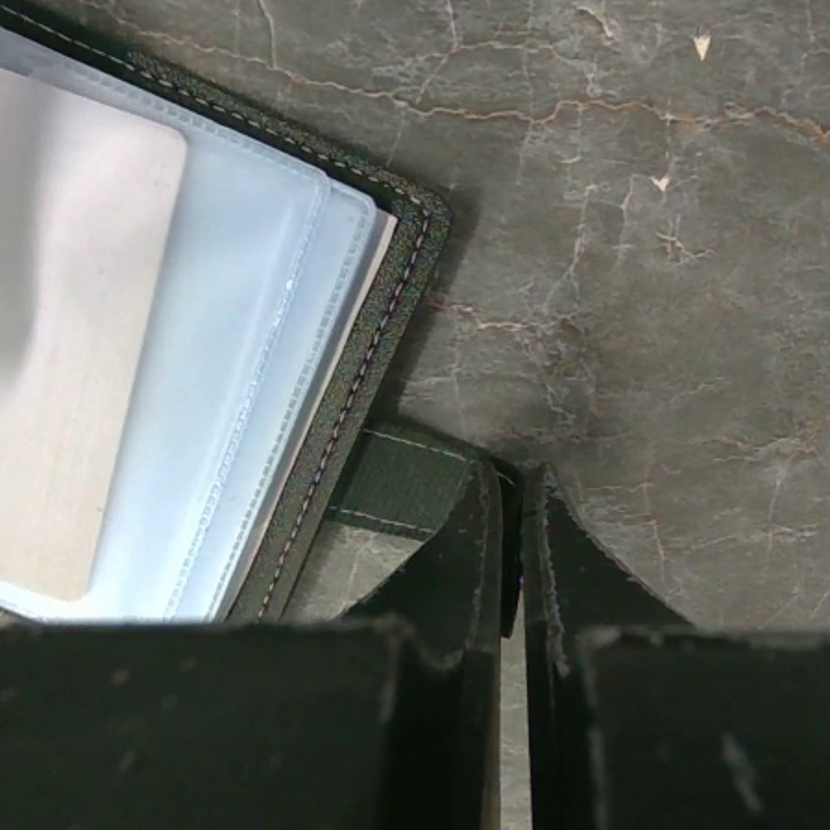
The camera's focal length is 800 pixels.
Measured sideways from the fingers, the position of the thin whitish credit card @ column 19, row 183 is 8 cm left.
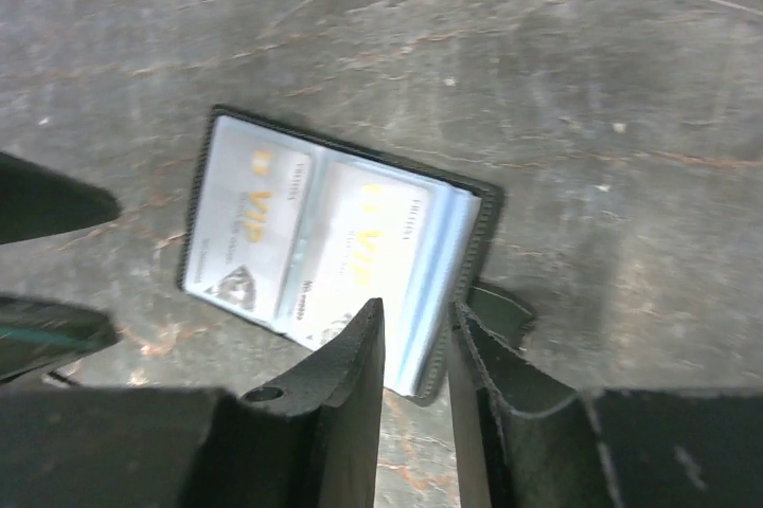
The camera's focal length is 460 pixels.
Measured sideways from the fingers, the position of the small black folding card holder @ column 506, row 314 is 4 cm right.
